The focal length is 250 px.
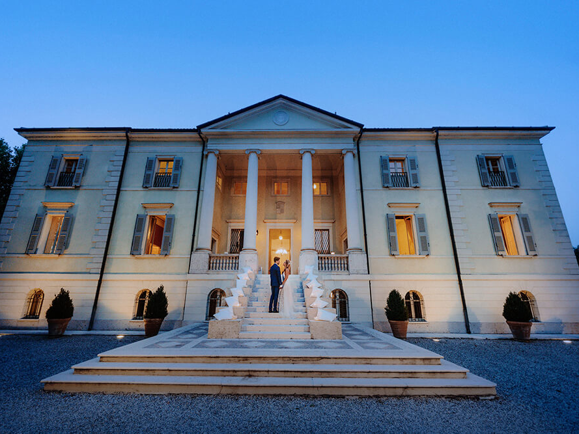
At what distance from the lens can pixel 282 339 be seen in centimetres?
720

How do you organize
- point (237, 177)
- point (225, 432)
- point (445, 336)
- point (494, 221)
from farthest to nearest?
1. point (237, 177)
2. point (494, 221)
3. point (445, 336)
4. point (225, 432)

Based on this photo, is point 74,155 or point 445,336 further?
point 74,155

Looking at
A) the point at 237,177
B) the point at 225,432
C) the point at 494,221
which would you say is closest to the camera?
the point at 225,432

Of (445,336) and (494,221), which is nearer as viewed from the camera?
(445,336)

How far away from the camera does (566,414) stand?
13.6 ft

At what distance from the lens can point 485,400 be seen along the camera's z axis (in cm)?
444

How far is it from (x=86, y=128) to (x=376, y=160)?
1633cm

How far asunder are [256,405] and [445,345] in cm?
788

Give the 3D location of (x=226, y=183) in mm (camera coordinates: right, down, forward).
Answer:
(-4099, -2223, 15886)

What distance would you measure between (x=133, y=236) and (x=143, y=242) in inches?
27.5

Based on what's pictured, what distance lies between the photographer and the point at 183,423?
356 centimetres

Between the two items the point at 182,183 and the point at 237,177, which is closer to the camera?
the point at 182,183

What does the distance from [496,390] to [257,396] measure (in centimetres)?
479

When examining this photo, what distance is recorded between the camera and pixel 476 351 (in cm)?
805

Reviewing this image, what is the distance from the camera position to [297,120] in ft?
45.1

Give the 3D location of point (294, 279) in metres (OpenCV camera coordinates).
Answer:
(0.20, 2.79, 11.05)

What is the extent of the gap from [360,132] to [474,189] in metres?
6.67

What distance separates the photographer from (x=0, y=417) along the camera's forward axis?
3.74 meters

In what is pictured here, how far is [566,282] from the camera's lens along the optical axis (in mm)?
11448

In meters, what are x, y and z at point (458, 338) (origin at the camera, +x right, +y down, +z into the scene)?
(7.01, 5.02, 10.30)

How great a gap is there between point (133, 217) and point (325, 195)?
36.4 ft

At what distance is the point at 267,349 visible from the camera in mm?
5812
